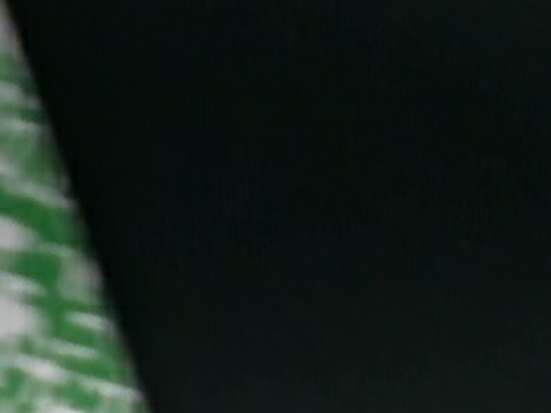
From where the picture was taken, the spot at <157, 202> is about 141 mm away.
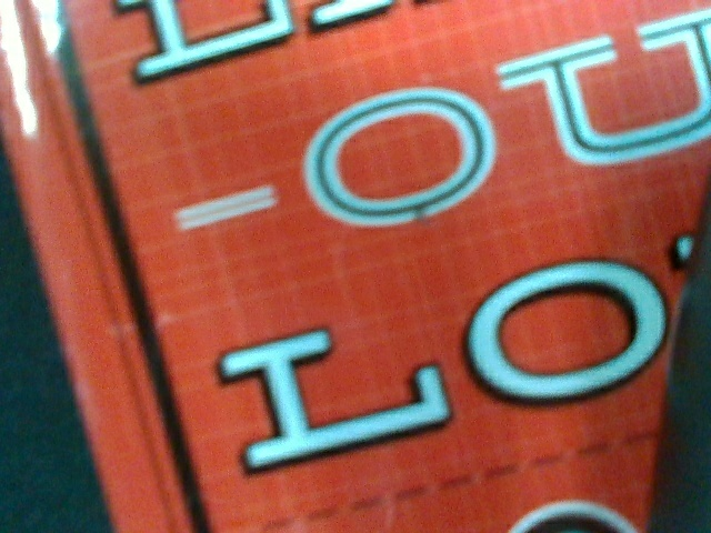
From where the picture was taken, the spot at <671, 63> is about 54 mm away.
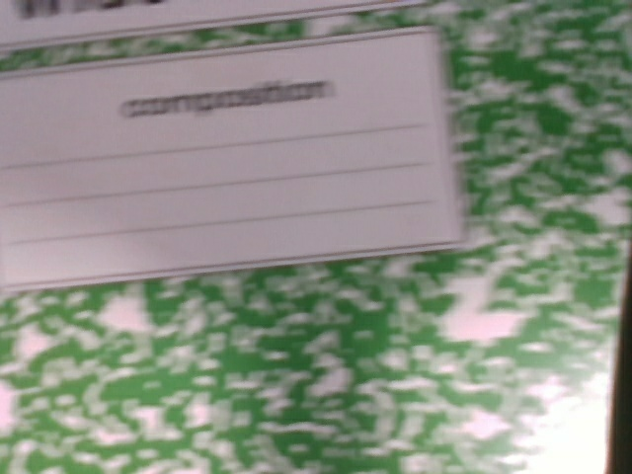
From where the picture was taken, the spot at <345, 228> is about 113 mm away.
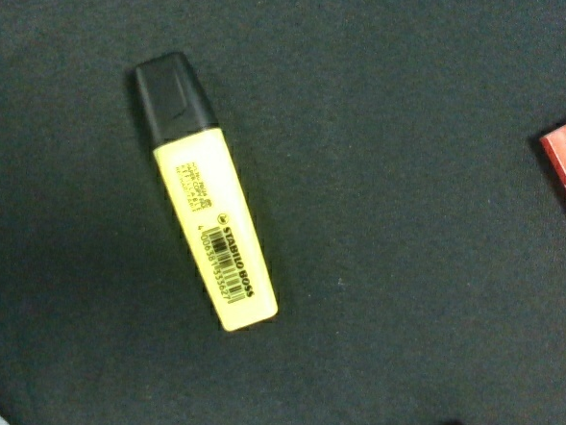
From where the picture was taken, the spot at <27, 385> is about 233 mm away.
